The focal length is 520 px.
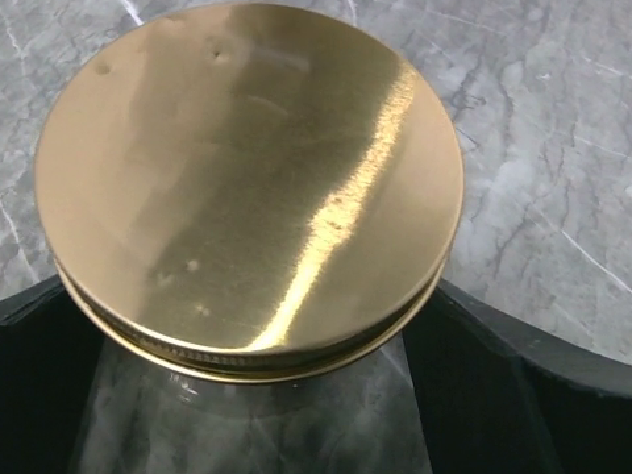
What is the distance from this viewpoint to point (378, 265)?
0.09 meters

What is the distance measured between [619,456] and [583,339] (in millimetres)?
113

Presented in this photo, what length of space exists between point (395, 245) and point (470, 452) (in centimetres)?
4.2

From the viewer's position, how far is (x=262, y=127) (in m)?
0.10

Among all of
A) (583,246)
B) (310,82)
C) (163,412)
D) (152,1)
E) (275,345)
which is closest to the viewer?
(275,345)

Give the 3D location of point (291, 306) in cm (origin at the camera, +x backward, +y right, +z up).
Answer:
(-8.3, -0.4, -1.1)

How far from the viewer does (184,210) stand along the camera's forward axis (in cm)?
8.9

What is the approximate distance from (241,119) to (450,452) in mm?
79

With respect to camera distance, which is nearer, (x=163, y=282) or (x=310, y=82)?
(x=163, y=282)

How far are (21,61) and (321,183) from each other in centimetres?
15.1

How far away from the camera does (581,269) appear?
0.567 feet

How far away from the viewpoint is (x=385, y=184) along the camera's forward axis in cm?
9.5

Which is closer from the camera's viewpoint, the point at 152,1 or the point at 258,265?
the point at 258,265

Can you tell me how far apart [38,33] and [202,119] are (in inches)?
5.35

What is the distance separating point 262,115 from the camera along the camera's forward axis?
0.10 metres

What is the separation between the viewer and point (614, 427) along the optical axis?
0.06 meters

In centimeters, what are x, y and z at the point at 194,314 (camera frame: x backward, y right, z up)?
(-8.1, -1.9, -1.2)

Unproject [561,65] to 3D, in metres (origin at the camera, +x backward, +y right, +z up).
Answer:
(-0.213, 0.099, 0.070)

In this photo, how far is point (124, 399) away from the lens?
13.7 cm

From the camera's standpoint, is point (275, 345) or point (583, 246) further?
point (583, 246)

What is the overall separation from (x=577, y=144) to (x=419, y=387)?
0.12 metres

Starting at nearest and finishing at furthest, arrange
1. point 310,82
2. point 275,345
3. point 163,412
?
point 275,345 < point 310,82 < point 163,412

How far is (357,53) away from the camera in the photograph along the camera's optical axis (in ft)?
0.36
